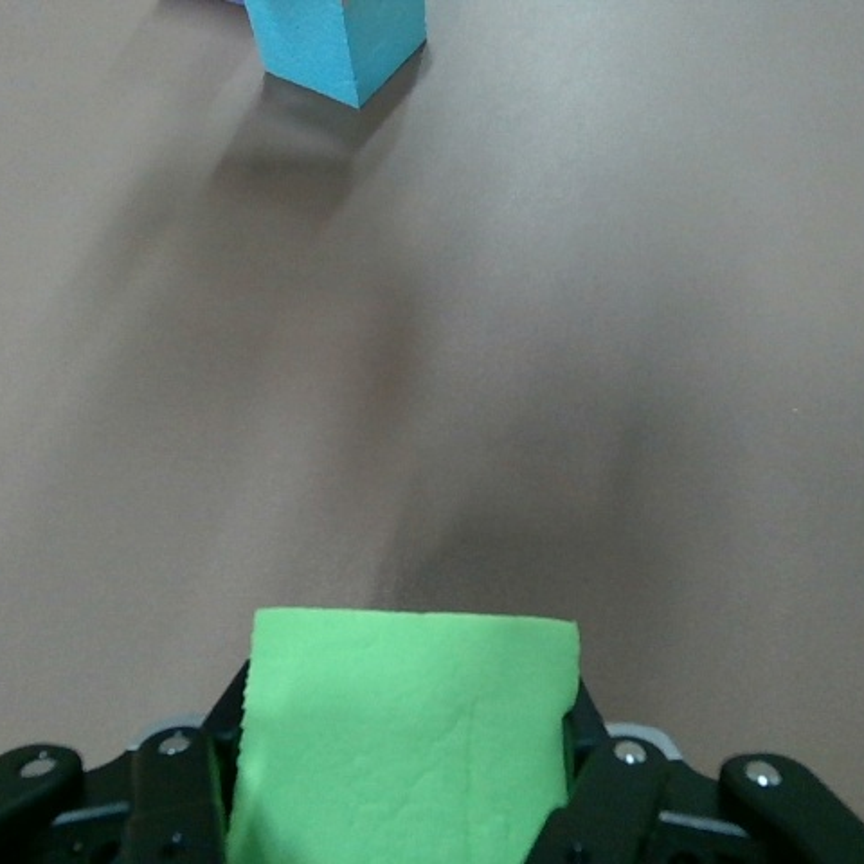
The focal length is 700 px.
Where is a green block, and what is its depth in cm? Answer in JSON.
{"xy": [402, 742], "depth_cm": 11.9}
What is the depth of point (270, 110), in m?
0.333
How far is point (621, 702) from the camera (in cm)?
21.2
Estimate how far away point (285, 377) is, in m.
0.266
